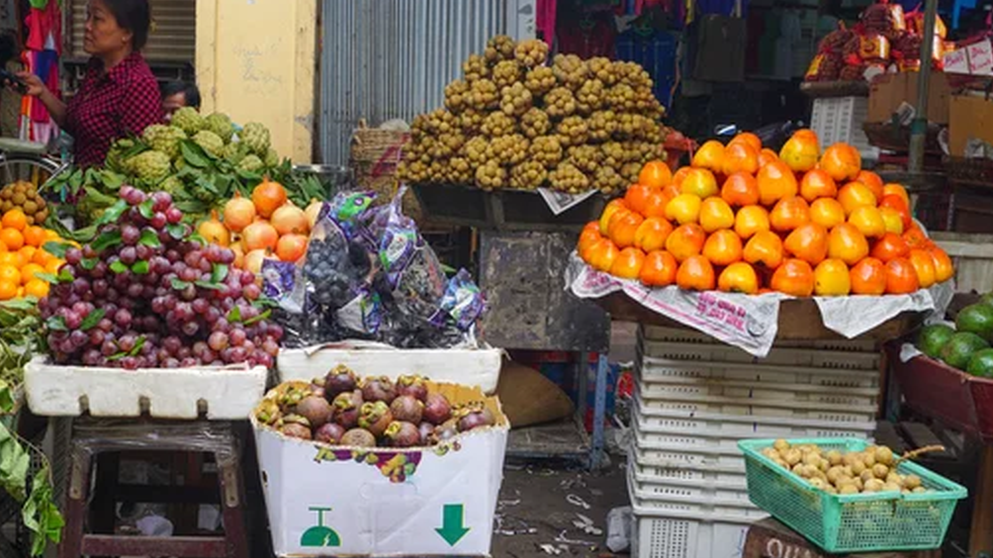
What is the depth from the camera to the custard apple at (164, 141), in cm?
435.7
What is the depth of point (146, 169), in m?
4.188
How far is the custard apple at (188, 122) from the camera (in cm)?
448.6
